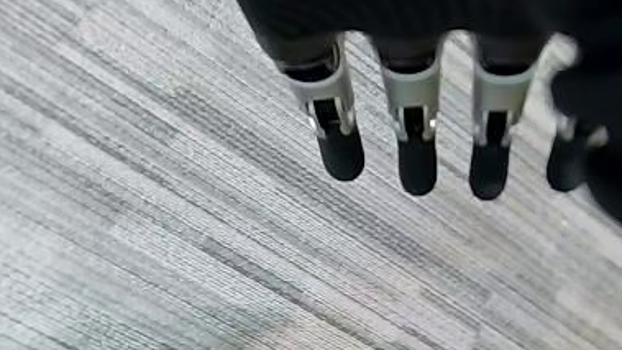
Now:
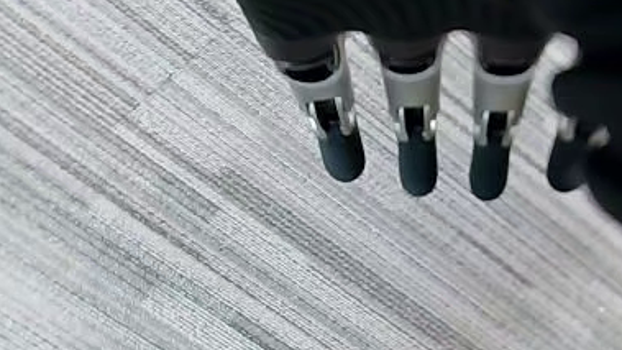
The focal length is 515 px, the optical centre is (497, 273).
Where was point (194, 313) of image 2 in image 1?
[164, 238]
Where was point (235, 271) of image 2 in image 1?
[201, 196]
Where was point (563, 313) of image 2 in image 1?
[527, 230]
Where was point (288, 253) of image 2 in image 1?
[253, 176]
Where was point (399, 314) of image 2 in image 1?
[370, 234]
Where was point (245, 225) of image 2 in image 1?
[207, 148]
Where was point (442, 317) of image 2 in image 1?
[410, 237]
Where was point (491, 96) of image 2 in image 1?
on the gripper
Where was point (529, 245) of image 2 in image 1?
hidden
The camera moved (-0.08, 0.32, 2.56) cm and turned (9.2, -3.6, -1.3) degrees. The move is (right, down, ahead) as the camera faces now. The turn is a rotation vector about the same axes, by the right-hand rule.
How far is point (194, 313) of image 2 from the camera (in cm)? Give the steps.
Same point in image 1: (164, 238)
Lens distortion: small
Corrected for the turn = (164, 238) rotated by (-9.2, 3.6, 1.3) degrees = (208, 314)
Shift in x = 208 - 194 = 14 px
Pixels from centre = 208 - 497 = -289 px
Depth = (focal length × move right - pixels from centre × move ahead) / shift = (515 × (-0.08) - (-289) × 2.56) / 14 = (-41.2 - (-739.84)) / 14 = 698.64 / 14 = 49.9 cm
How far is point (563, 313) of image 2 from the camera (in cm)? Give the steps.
Same point in image 1: (527, 230)
Lens distortion: small
Corrected for the turn = (527, 230) rotated by (-9.2, 3.6, 1.3) degrees = (560, 314)
Shift in x = 560 - 563 = -3 px, too small to triangulate
Depth ≈ 68.9 cm
